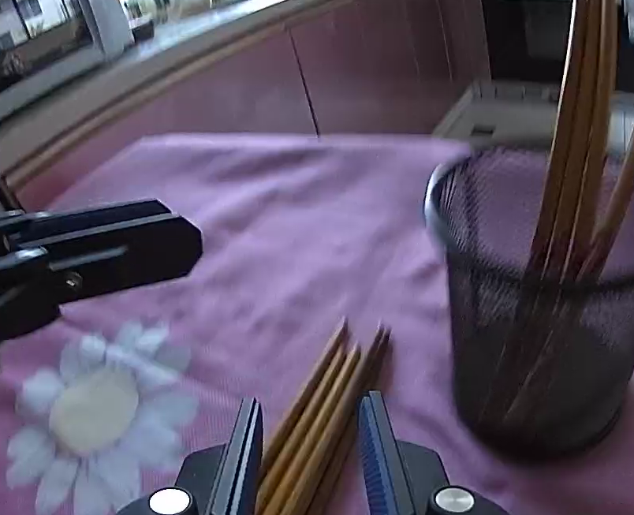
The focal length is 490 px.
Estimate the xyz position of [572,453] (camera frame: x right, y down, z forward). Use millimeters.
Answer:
(100, 73, 157)

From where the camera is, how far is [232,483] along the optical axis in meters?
0.081

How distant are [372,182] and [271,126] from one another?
73.6cm

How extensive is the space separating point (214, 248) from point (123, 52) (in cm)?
78.7

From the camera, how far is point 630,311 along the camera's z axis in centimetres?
11.3

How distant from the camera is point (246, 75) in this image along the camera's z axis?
36.88 inches

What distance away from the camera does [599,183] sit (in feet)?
0.490

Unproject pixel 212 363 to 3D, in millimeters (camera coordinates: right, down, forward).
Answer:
(-56, 57, 251)

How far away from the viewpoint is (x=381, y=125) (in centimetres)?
148.0

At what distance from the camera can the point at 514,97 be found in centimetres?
215.7

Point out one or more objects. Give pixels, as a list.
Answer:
- black mesh cup (554,300)

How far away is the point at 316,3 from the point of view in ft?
3.595

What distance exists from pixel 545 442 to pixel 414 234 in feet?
0.538

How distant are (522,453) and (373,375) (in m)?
0.081

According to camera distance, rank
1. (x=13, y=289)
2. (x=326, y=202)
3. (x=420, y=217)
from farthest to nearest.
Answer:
(x=326, y=202) > (x=420, y=217) > (x=13, y=289)

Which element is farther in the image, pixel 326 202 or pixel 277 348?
pixel 326 202

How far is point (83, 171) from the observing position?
2.195 ft

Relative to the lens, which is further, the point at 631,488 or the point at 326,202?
the point at 326,202
